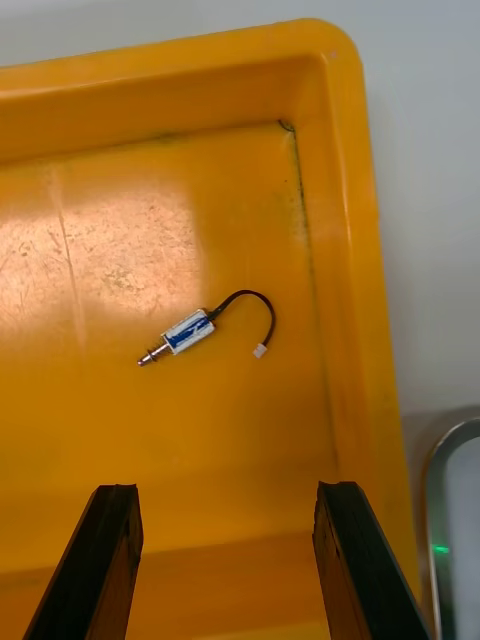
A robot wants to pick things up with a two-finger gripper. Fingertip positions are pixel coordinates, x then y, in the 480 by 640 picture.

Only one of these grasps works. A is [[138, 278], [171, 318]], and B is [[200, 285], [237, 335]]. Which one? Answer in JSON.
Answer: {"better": "B", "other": "misses"}

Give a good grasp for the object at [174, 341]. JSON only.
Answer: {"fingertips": [[190, 293], [222, 344]]}

